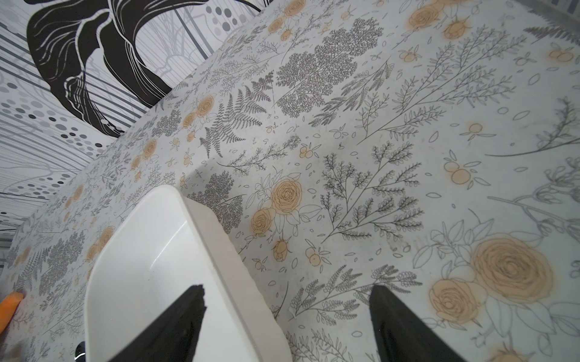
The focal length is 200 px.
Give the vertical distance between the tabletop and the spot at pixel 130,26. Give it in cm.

10.4

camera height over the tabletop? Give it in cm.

19.7

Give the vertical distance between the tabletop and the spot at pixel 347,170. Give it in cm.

0.0

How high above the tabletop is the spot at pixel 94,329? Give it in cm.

6.2

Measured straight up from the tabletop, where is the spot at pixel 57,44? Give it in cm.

14.9

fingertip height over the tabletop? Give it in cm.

10.0

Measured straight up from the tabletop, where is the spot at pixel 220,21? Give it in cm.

2.4

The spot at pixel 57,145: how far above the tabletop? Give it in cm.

6.2

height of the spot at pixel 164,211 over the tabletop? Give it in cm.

3.8

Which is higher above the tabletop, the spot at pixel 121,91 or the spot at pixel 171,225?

spot at pixel 121,91

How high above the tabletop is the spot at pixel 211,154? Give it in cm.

0.0

